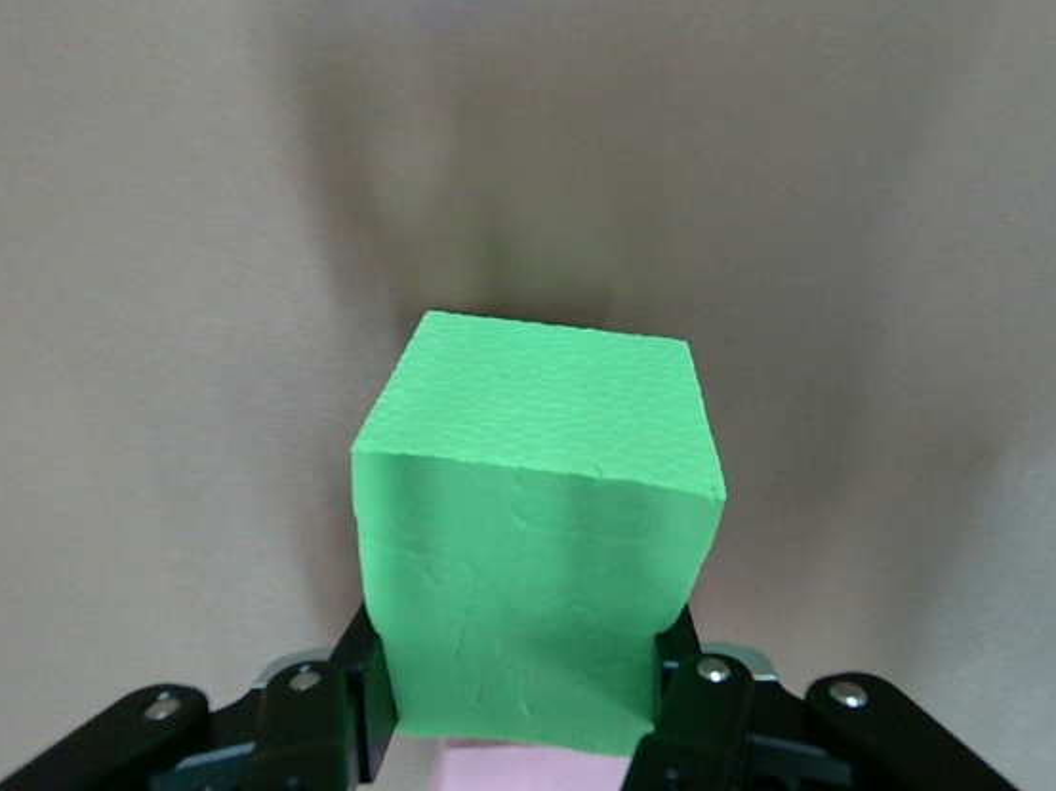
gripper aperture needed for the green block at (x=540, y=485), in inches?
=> Maybe 2.2 inches.
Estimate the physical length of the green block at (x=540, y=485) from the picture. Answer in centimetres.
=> 7.9 centimetres.
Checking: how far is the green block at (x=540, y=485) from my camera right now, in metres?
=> Depth: 0.111 metres.
